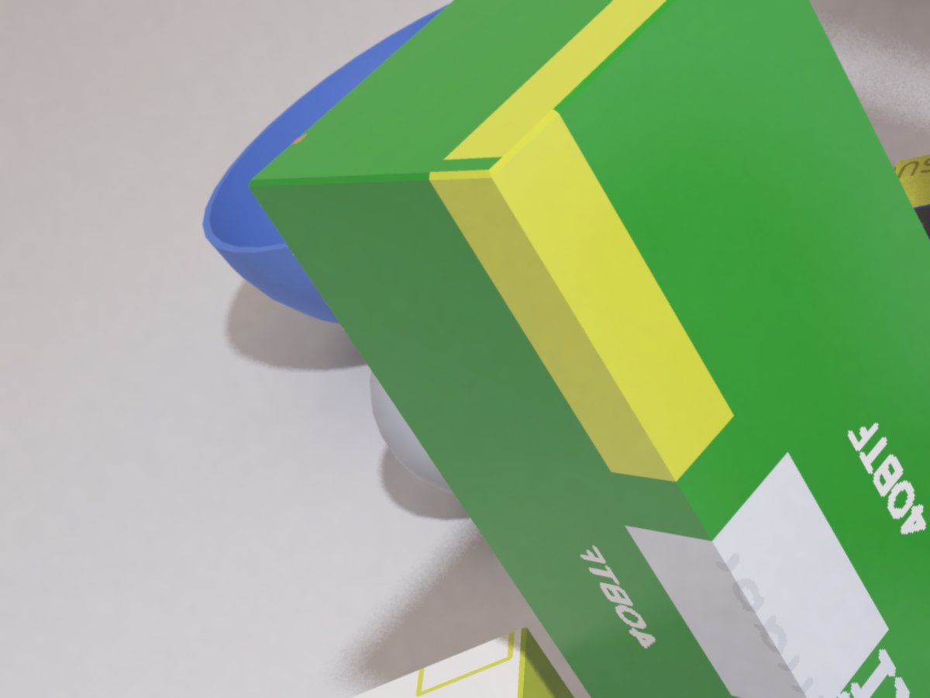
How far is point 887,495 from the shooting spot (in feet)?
1.08

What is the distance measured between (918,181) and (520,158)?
1.127 feet

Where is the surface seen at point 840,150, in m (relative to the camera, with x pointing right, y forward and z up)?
(0.060, 0.318, 0.032)

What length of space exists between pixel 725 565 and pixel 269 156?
1.662ft

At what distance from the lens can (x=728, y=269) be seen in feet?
1.00

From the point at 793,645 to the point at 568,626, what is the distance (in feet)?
0.19

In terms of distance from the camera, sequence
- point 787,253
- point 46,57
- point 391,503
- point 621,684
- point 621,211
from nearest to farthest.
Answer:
point 621,211, point 787,253, point 621,684, point 391,503, point 46,57

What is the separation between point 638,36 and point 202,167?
78.1cm

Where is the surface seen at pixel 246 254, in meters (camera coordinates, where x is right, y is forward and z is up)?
(-0.076, 0.686, 0.033)

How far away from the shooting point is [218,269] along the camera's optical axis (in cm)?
91.0

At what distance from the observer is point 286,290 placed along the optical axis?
691 millimetres

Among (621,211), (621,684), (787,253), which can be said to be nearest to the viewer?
(621,211)

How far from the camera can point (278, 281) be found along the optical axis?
0.69m

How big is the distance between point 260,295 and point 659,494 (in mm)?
563

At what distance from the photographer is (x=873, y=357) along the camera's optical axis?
32.5 cm

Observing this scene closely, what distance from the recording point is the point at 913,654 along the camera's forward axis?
13.17 inches

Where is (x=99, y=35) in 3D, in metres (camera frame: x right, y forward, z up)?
(-0.270, 1.461, 0.232)

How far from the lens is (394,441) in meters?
0.58

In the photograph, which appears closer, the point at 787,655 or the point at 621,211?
the point at 621,211

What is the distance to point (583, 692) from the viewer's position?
506mm

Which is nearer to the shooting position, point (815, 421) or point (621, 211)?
point (621, 211)

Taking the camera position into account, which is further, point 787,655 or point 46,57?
point 46,57

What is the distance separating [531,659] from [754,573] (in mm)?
99
